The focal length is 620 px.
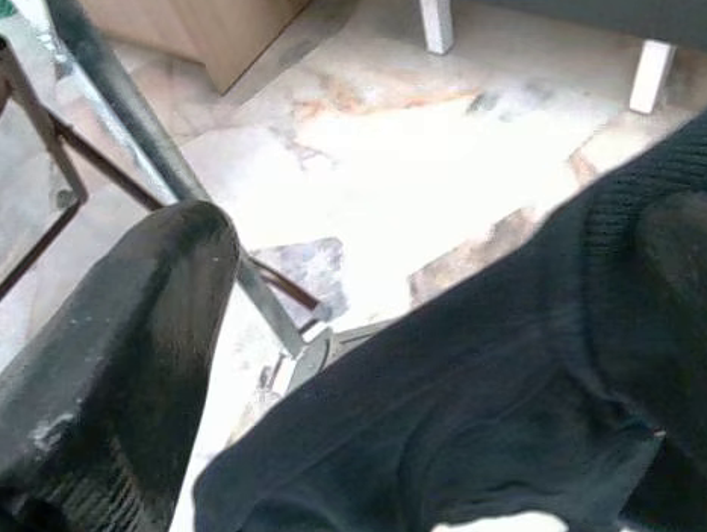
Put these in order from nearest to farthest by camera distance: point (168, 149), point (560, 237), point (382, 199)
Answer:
point (560, 237) → point (168, 149) → point (382, 199)

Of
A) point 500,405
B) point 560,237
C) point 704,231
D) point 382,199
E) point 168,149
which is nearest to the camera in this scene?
point 704,231

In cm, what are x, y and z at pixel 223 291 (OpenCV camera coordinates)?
(-2.0, 0.4, 9.3)

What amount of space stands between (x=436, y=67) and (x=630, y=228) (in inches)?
43.97

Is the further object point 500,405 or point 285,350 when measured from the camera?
point 285,350

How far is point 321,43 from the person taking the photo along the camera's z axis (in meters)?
1.259

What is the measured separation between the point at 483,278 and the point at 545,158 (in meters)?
0.935

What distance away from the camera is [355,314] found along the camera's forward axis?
937mm

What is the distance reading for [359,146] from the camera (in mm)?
1098

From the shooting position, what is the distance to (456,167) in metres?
1.027

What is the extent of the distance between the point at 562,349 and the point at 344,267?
0.860 metres

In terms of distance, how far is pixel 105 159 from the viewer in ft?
2.736

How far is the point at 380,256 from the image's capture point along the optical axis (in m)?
0.976

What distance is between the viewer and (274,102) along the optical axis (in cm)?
120.5

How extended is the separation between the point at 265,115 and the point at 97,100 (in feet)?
2.970

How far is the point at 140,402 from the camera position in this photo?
0.214ft

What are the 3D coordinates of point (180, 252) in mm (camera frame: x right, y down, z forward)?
(-23, -2, 79)

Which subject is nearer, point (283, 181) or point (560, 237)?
point (560, 237)

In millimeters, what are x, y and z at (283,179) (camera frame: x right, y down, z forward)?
(-127, -158, 1101)

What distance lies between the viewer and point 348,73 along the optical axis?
1197 mm

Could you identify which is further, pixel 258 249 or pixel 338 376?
pixel 258 249

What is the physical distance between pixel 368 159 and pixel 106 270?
102.2cm

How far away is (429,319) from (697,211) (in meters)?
0.056
